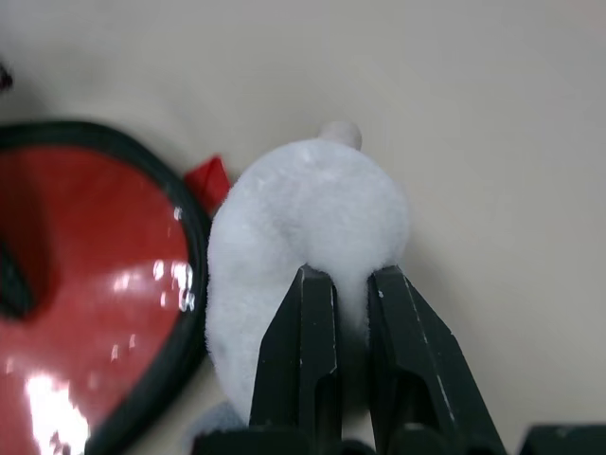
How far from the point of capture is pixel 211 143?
222 millimetres

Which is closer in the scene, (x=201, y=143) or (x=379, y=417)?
(x=379, y=417)

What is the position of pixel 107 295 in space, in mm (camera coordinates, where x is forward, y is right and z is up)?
(170, -87, -31)

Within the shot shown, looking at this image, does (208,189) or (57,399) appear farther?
(208,189)

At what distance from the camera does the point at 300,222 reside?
0.10 m

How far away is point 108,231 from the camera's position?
0.18 m

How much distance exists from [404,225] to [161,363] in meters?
0.12

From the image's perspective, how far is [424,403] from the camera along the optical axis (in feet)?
0.20

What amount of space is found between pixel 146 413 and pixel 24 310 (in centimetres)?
7.0

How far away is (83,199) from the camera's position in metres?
0.19

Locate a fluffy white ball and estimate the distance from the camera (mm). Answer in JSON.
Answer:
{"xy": [312, 208], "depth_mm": 95}

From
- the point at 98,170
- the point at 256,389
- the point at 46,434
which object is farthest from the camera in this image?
the point at 98,170

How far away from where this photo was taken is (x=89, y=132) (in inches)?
7.97

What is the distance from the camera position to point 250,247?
0.336ft

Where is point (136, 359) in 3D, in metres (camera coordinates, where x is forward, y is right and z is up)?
(0.160, -0.070, -0.057)

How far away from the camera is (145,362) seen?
160mm

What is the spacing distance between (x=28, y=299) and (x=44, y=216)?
4.1 cm

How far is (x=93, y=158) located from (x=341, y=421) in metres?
0.19
